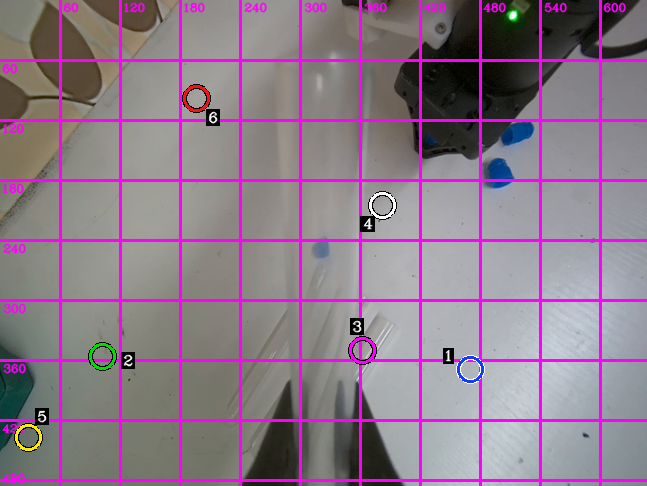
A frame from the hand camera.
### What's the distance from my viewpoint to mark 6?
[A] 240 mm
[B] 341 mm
B

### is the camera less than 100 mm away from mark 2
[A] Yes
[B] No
B

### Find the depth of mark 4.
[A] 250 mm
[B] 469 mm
A

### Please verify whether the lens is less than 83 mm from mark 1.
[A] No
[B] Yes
A

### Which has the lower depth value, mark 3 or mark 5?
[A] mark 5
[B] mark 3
B

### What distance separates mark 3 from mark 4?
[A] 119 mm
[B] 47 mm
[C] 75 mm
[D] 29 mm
A

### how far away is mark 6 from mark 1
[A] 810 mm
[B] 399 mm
B

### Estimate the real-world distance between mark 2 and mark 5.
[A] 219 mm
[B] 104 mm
B

